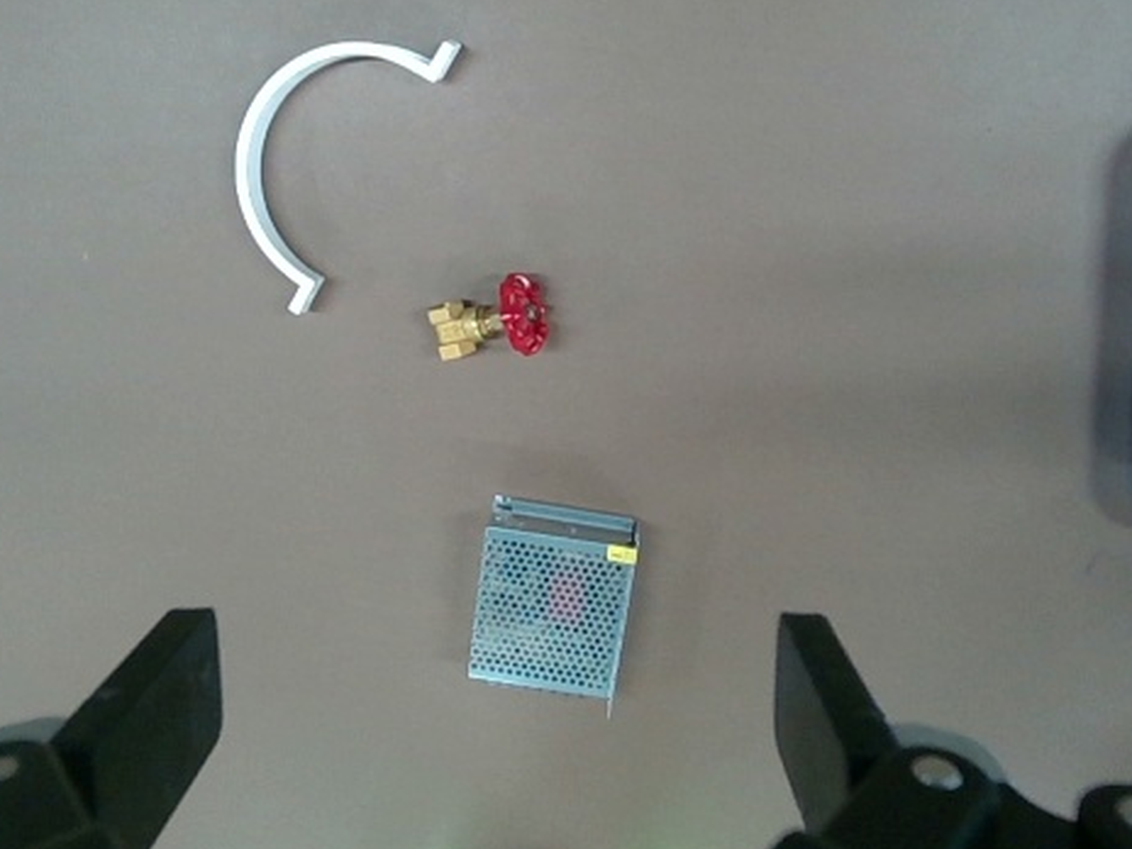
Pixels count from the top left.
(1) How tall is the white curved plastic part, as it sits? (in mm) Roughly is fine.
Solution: approximately 25 millimeters
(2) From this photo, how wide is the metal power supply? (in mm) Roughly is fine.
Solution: approximately 98 millimeters
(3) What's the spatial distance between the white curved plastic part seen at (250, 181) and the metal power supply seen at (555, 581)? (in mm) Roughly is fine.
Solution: approximately 324 millimeters
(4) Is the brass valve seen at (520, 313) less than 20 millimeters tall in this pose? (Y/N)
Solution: N
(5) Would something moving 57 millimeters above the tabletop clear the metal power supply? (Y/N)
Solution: Y
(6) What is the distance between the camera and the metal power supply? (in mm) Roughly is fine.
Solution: approximately 619 millimeters
